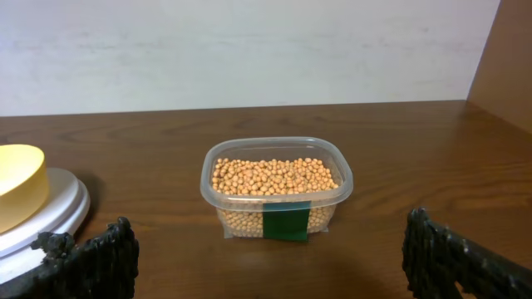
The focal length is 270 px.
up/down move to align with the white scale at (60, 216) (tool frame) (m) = 0.113 down
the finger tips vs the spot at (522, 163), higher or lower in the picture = lower
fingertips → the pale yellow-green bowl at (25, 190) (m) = 0.283
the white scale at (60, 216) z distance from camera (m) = 0.284
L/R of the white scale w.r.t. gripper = left
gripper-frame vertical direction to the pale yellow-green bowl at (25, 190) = down
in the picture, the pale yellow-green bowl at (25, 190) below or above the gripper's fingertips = above
